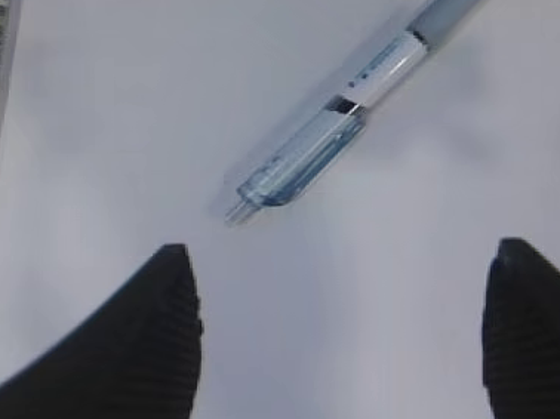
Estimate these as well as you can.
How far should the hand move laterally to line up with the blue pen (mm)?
15mm right

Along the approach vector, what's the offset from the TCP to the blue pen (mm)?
134mm

